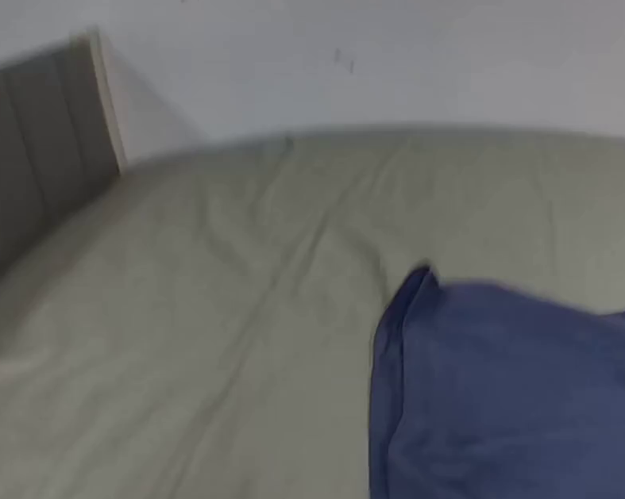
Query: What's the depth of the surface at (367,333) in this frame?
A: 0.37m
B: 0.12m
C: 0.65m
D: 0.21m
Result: A
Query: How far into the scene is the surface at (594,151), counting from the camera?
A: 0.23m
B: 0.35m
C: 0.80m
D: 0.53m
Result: C
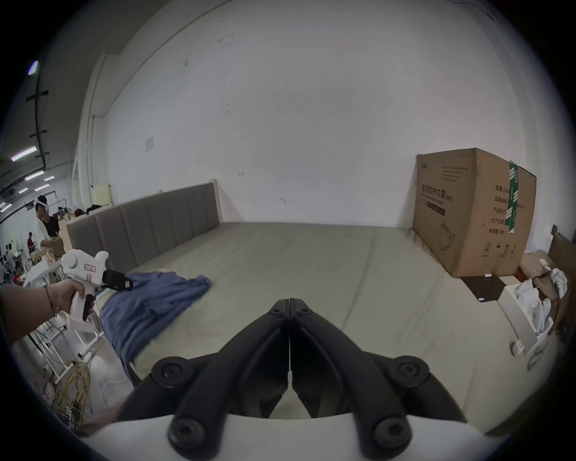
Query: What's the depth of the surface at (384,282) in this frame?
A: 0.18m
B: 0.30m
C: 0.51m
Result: C
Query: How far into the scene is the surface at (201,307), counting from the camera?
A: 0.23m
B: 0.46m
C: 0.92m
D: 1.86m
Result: B
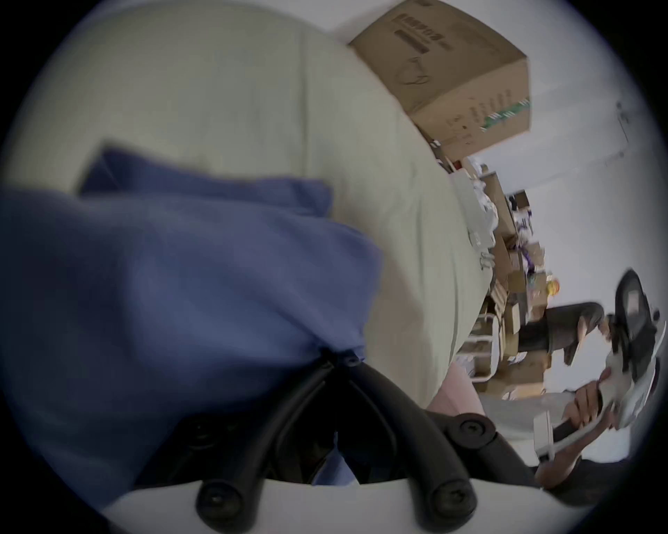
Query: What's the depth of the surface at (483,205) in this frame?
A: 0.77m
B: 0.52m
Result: B
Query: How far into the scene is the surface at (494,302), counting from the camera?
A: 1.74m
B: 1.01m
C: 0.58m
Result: B
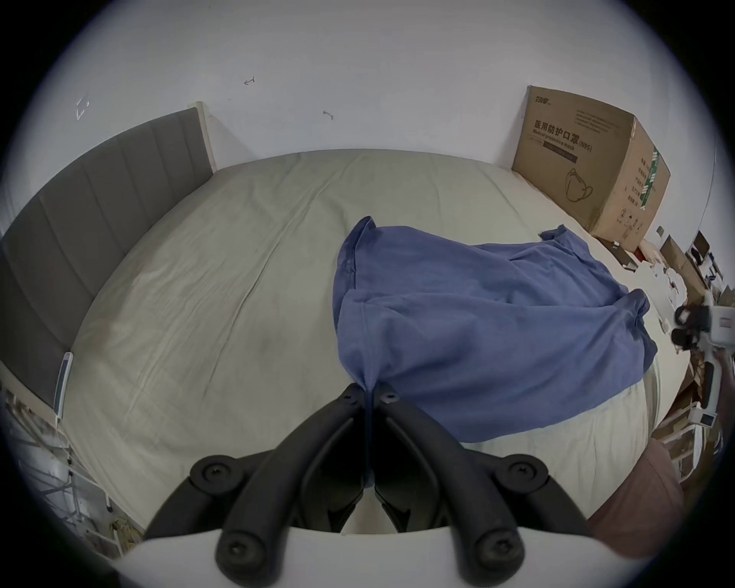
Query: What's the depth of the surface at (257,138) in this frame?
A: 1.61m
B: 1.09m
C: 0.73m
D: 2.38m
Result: C
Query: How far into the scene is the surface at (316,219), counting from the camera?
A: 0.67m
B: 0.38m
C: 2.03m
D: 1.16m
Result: B
